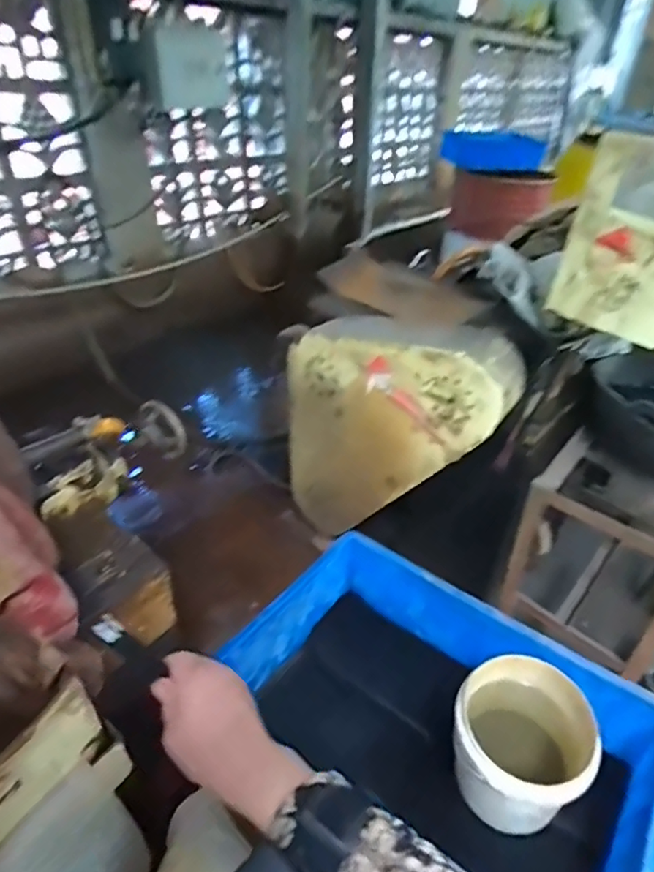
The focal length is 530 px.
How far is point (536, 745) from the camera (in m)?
0.585
